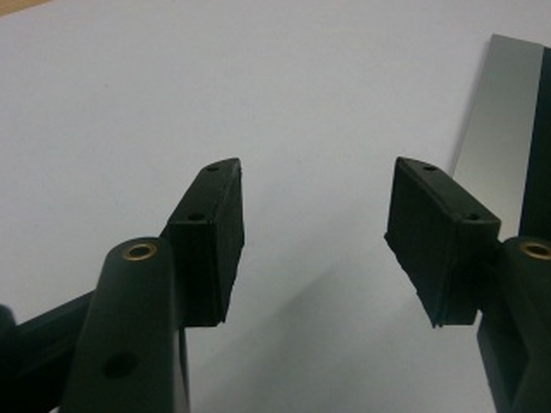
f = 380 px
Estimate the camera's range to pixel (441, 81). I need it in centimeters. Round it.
The distance from the camera to pixel (441, 81) is 20 cm.
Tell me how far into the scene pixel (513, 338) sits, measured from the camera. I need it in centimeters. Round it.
Relative to the camera, pixel (513, 338) sits at a depth of 6 cm.
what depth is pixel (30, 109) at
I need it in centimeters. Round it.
The camera is separated from pixel (30, 109) by 20 cm.
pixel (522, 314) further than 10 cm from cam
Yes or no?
No.
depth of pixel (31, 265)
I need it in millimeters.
Relative to the camera, pixel (31, 265) sits at a depth of 145 mm.
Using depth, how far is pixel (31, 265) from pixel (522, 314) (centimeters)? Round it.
The real-world distance between pixel (31, 265) and pixel (522, 314) is approximately 16 cm.
